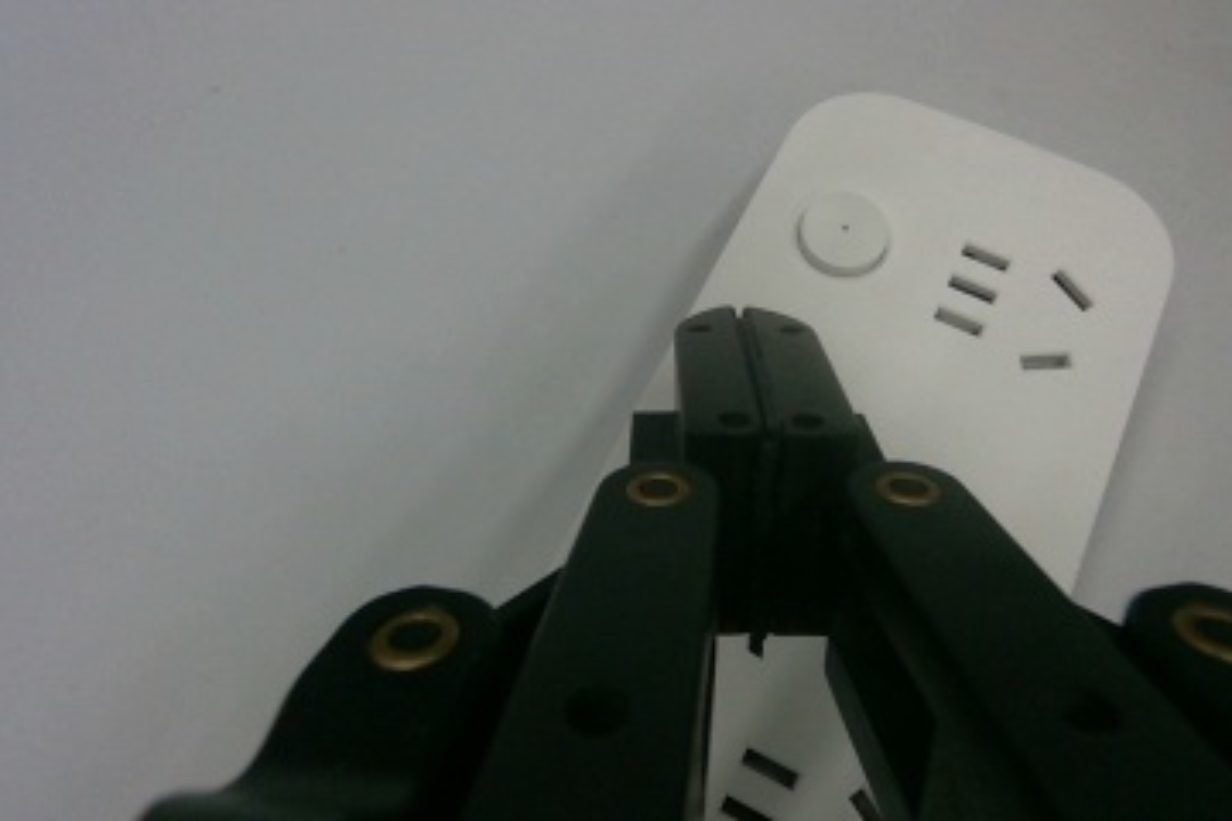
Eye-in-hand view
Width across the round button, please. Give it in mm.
15

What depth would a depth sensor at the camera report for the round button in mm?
123

